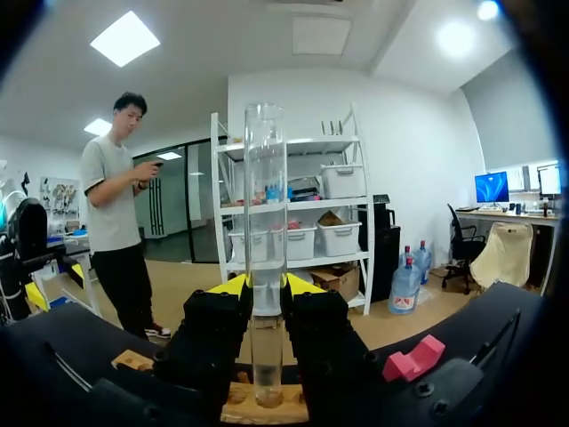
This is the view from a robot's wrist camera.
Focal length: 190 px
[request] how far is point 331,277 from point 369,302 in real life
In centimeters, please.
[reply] around 50.0 centimeters
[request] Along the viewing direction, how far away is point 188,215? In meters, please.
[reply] around 3.283 meters
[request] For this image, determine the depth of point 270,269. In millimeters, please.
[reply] around 93 millimeters
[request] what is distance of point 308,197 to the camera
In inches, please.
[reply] around 53.3 inches
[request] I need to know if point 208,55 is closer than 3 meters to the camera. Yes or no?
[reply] yes
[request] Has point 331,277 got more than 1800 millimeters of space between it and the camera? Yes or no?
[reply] no
